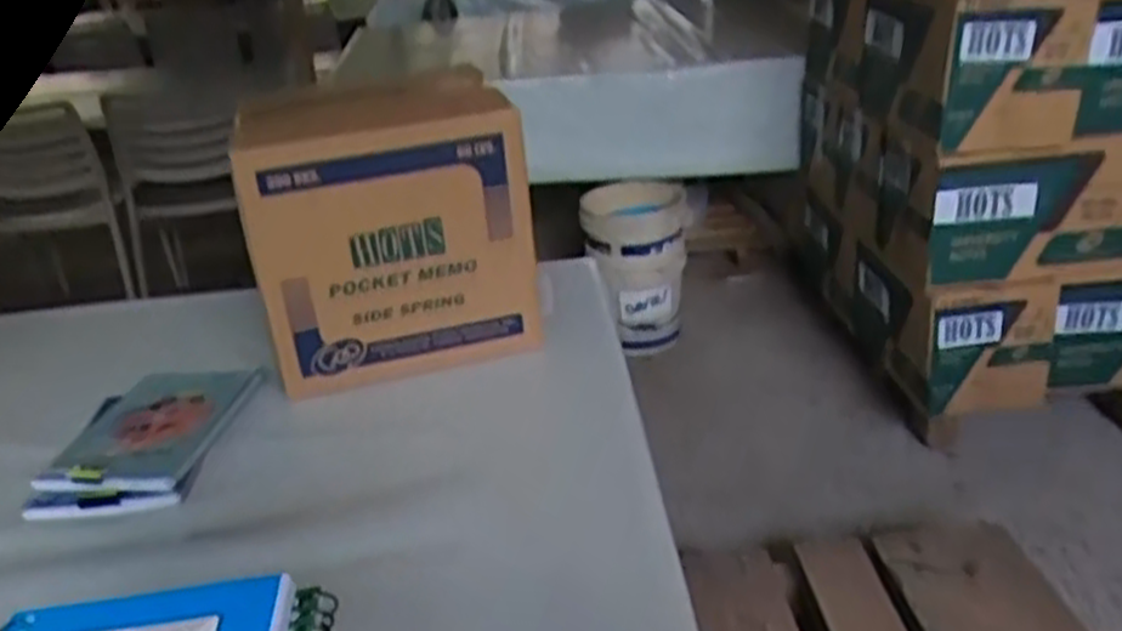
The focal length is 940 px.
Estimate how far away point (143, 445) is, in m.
0.99
